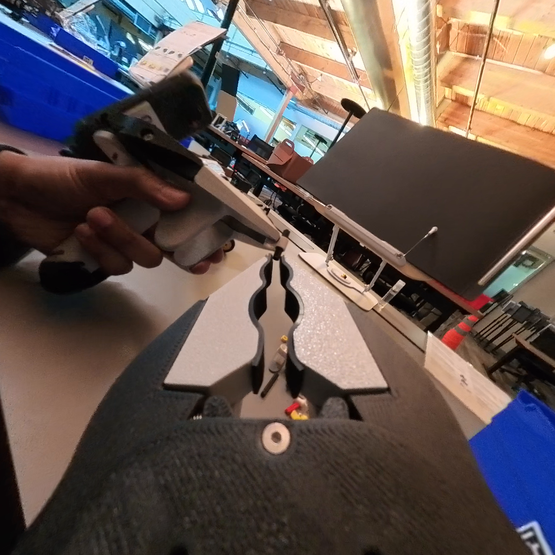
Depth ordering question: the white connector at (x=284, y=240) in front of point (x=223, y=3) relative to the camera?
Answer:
Yes
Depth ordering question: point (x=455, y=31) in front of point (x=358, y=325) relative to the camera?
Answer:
No
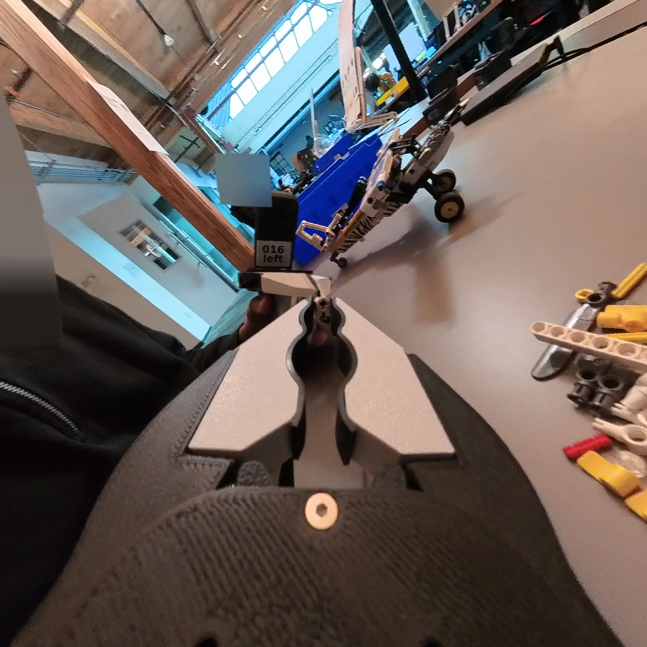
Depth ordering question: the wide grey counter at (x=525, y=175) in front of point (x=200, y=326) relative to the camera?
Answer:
Yes
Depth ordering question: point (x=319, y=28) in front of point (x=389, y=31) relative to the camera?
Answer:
No
